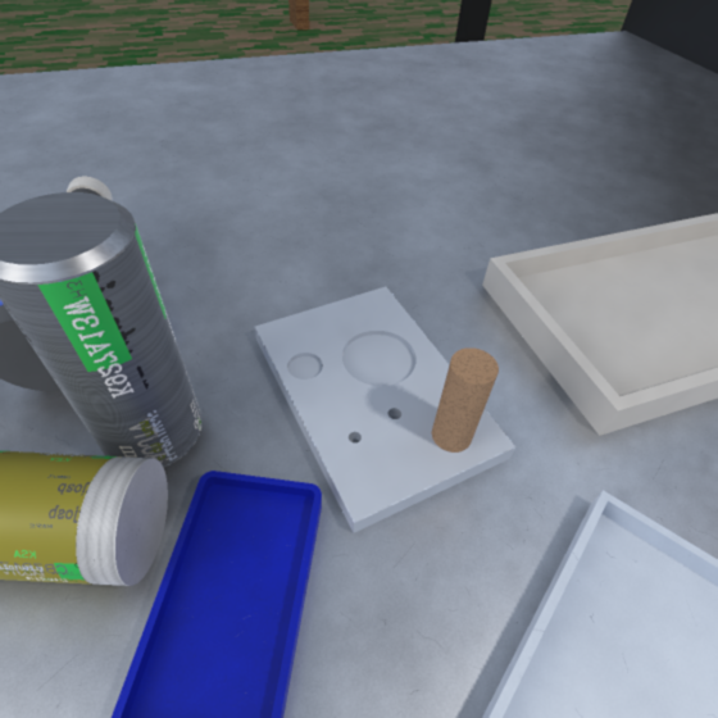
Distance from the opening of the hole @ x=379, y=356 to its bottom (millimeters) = 4
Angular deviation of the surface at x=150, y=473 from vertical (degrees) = 0
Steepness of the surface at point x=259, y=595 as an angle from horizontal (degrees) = 0
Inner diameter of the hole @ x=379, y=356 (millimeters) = 46
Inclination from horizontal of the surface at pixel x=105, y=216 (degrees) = 0
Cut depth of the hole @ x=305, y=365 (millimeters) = 3
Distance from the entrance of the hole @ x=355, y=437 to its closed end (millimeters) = 7
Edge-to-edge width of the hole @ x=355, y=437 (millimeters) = 7
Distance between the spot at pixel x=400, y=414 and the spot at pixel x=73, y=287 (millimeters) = 173
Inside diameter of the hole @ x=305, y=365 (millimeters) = 21
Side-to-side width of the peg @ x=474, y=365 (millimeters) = 22
